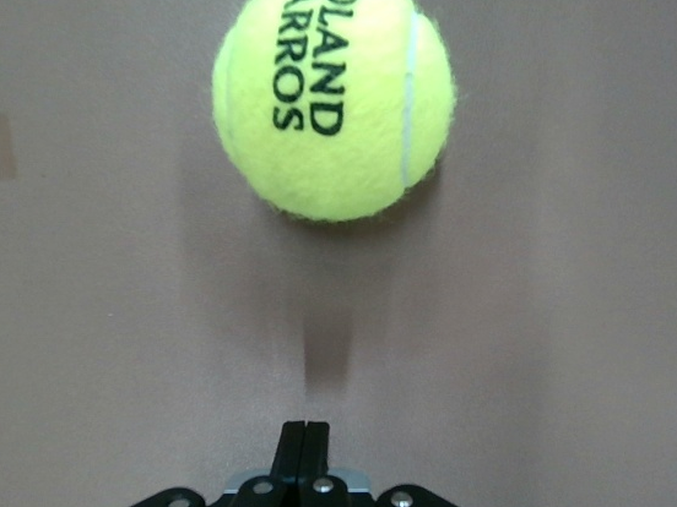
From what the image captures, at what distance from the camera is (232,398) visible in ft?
0.55

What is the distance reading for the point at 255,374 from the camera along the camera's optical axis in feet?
0.55

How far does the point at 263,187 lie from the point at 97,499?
13.7cm

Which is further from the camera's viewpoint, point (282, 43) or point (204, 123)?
point (204, 123)

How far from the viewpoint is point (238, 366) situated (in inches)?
6.53

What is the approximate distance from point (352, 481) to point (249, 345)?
0.185ft

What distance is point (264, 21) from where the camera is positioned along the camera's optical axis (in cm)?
10.8

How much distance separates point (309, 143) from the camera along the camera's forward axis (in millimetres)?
110

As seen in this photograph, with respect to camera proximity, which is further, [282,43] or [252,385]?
[252,385]

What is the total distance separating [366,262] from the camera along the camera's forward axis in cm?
16.3

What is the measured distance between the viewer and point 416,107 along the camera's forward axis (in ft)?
0.36

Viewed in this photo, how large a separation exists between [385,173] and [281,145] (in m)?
0.03

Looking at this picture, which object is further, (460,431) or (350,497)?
(460,431)

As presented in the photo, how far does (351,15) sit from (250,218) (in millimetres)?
76

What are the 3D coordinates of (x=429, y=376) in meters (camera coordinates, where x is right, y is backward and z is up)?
(0.032, -0.167, -0.044)

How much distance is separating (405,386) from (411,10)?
0.12 metres

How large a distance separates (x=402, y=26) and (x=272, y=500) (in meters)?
0.11

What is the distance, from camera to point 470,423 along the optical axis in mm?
169

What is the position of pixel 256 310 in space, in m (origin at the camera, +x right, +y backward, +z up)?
(-0.028, -0.164, -0.020)

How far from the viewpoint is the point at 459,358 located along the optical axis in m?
0.17

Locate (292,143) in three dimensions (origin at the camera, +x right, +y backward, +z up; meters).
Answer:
(-0.011, -0.110, 0.025)
